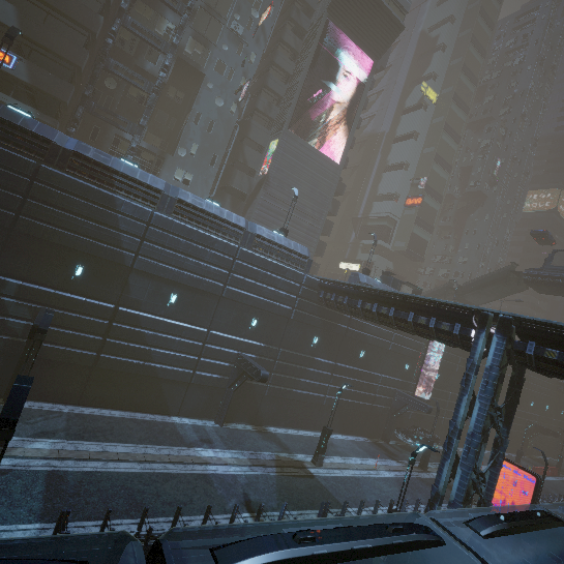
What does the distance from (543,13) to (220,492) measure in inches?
3999

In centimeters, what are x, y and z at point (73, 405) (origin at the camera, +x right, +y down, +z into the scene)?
(-1179, 691, 1874)

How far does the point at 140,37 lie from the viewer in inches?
1056

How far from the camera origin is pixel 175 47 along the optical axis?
2832 cm

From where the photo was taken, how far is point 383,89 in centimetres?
6998

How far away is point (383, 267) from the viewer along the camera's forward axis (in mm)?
58679

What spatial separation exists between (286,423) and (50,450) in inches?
658

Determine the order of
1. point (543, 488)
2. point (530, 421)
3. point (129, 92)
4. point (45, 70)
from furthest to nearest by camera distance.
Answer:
1. point (530, 421)
2. point (543, 488)
3. point (129, 92)
4. point (45, 70)

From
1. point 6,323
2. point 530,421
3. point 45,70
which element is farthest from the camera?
point 530,421

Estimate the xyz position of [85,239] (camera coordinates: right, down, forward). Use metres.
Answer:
(-10.78, -2.36, 17.62)

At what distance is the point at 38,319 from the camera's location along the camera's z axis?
48.7ft

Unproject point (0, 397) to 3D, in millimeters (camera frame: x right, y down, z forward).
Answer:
(-14435, 5892, 16810)

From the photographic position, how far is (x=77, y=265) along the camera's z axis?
1778 centimetres

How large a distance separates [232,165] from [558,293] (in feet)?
129

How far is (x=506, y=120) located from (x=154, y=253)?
260 ft

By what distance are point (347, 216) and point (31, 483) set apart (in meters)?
62.3

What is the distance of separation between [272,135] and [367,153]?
36.6m

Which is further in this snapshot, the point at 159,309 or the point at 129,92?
the point at 129,92

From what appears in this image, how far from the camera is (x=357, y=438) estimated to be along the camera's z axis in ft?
102

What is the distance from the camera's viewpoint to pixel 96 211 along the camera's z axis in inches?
698

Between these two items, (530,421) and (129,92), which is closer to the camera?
(129,92)

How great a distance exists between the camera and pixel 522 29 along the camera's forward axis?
70.9 metres

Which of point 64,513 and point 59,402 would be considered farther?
point 59,402
